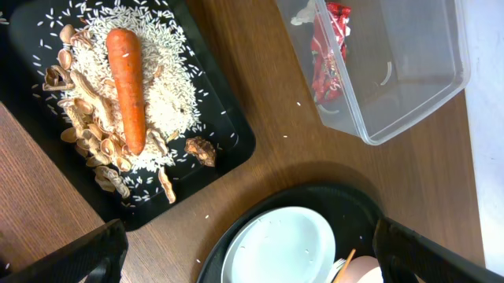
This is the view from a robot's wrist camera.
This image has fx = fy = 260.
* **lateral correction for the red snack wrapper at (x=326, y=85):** right
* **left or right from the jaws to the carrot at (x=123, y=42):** left
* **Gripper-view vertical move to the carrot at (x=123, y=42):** up
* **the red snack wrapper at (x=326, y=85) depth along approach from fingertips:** 0.242 m
